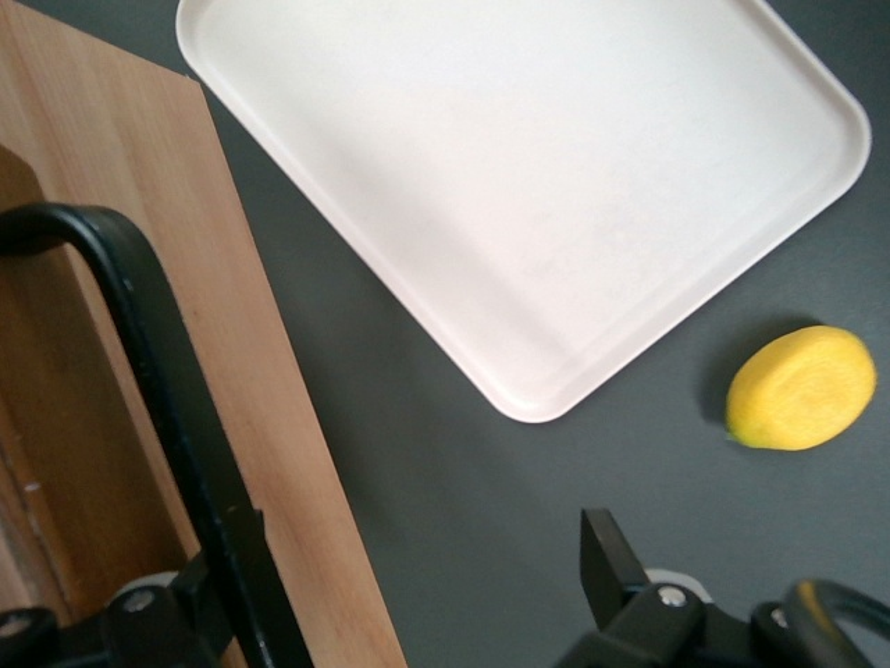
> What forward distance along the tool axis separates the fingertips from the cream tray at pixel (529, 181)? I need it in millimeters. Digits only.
204
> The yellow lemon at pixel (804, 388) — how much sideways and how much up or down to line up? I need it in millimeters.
right by 204, then up by 5
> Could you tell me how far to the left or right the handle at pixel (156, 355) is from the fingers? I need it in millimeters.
left by 47
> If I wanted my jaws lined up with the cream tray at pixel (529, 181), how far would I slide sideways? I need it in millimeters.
right by 58
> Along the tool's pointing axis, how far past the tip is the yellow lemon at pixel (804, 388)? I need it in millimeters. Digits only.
142
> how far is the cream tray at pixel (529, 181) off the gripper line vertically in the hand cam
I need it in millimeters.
up by 126
